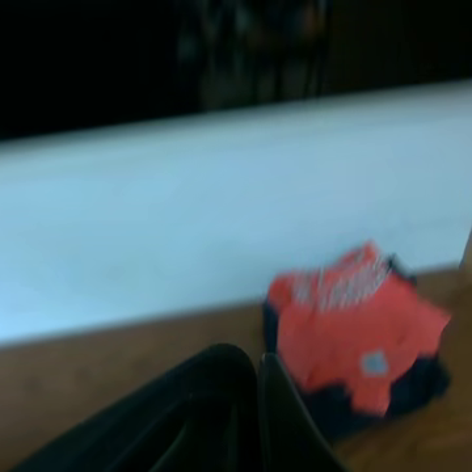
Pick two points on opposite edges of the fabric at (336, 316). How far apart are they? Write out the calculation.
Physical size ≈ 23.1 cm
Endpoints: (291, 273), (400, 376)
Size in pixels = √((400 - 291)² + (376 - 273)²) = 150 px
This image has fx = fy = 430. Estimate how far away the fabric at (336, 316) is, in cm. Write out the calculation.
Distance from the camera = focal length · physical size / size in pixels = 430 · 23.1 / 150 = 66.2 cm
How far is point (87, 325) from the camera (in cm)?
83.8
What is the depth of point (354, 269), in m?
0.727
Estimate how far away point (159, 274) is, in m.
0.789
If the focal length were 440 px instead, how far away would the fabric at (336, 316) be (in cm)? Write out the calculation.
Distance from the camera = focal length · physical size / size in pixels = 440 · 23.1 / 150 = 67.8 cm
